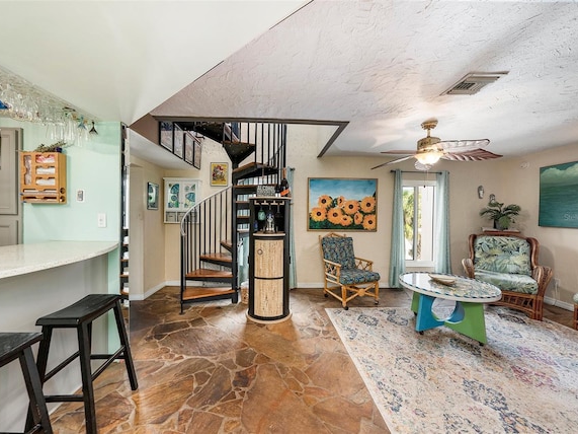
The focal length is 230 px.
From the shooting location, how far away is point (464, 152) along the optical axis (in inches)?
111

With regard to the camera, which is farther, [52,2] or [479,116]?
[479,116]

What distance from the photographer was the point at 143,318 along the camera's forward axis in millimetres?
2904

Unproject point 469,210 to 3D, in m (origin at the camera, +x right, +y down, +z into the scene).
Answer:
(3.41, -0.13, 4.66)

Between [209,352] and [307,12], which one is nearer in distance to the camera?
[307,12]

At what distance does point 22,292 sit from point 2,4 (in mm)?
1471

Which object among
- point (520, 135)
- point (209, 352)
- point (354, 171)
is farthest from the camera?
point (354, 171)

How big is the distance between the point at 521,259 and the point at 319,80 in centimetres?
417

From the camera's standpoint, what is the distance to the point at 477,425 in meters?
1.63

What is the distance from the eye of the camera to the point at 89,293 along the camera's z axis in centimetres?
184

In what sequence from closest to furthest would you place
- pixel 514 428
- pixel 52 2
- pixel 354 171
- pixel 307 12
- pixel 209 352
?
pixel 52 2 → pixel 307 12 → pixel 514 428 → pixel 209 352 → pixel 354 171

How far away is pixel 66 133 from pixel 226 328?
96.1 inches

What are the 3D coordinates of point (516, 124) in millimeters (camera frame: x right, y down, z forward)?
(2605, -1069, 2842)

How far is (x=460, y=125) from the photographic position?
2.84m

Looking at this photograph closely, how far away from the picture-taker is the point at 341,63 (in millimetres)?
1594

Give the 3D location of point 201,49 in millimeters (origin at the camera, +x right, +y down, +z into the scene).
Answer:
(-425, -810, 1102)

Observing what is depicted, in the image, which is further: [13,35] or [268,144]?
[268,144]

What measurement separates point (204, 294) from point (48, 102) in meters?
2.63

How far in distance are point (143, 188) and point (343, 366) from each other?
3.58 meters

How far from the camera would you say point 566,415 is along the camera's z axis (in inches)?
69.2

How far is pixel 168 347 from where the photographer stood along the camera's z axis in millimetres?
2332

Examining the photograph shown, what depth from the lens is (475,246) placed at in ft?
13.4

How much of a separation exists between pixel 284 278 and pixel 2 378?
7.87 feet
